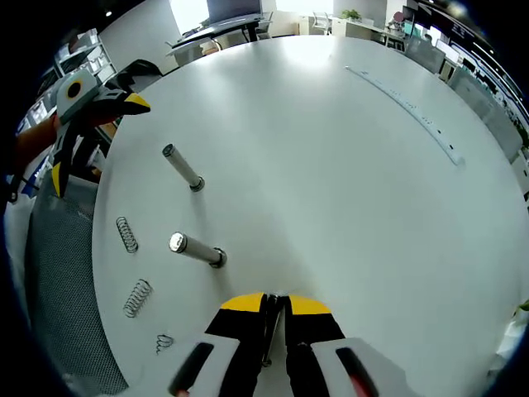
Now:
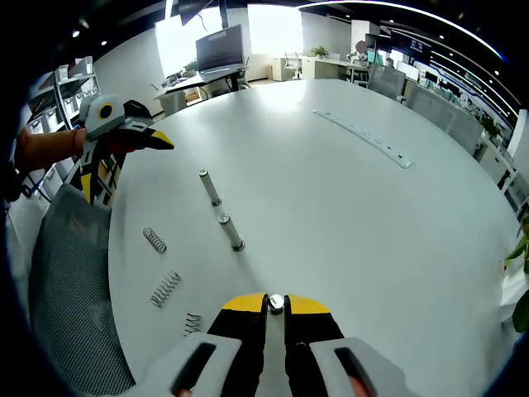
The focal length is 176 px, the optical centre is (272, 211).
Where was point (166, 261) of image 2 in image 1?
[137, 264]
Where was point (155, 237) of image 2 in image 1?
[127, 232]
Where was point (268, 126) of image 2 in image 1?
[286, 78]
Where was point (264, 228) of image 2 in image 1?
[258, 236]
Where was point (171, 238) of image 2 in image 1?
[144, 233]
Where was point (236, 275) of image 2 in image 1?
[214, 302]
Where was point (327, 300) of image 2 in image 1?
hidden
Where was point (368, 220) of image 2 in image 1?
[410, 240]
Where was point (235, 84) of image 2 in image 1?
[253, 35]
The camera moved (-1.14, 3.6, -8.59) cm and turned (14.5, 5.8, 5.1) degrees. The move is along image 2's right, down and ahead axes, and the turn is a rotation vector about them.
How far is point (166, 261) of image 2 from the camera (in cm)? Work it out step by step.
In image 1: (137, 264)
Lens distortion: too large to triangulate
Estimated depth: about 19.4 cm
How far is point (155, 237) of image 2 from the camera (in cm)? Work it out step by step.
In image 1: (127, 232)
Lens distortion: too large to triangulate
Estimated depth: about 21.4 cm
